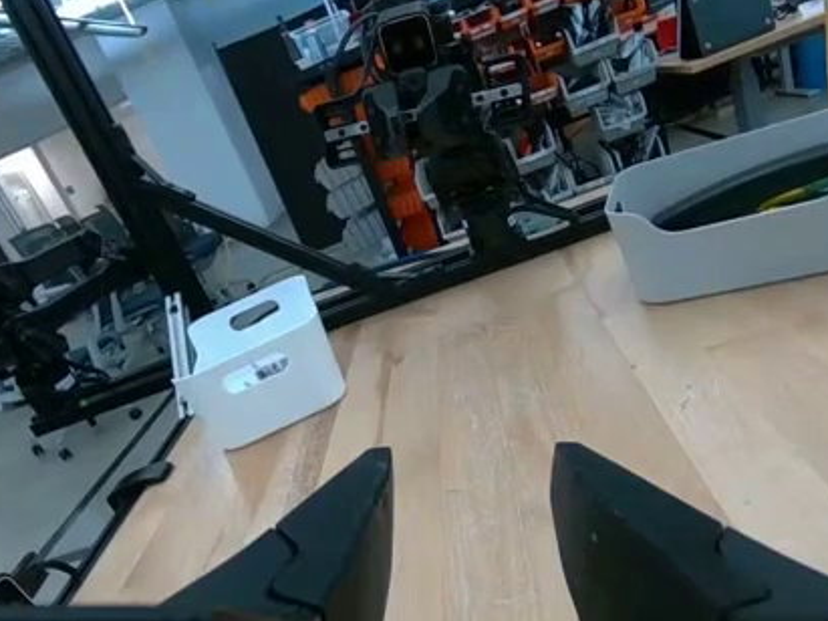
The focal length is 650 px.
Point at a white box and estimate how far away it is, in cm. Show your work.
Pixel: (264, 382)
Edge pixels: (184, 399), (325, 334)
Size in pixels = √((325 − 184)² + (399 − 334)²) = 155 px
Actual size ≈ 12.9 cm
Depth = focal length × actual size ÷ size in pixels = 650 × 12.9 ÷ 155 = 54.1 cm
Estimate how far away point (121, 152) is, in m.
0.697
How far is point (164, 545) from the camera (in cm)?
47.6
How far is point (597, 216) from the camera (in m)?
0.714
